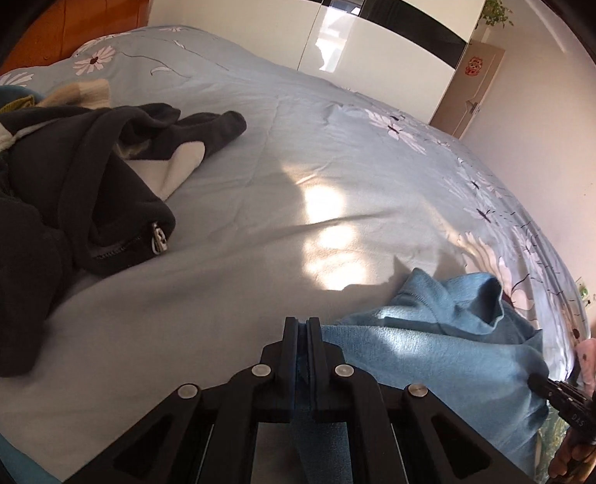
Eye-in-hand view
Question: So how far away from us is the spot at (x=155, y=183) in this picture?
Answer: Approx. 18.8 cm.

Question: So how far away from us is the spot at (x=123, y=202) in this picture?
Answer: Approx. 14.1 cm.

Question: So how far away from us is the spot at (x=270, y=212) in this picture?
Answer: Approx. 21.3 cm.

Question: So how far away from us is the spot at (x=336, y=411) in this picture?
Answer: Approx. 5.5 cm.

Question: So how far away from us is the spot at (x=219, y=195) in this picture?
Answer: Approx. 21.5 cm.

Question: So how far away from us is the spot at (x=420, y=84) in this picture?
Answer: Approx. 123.1 cm.

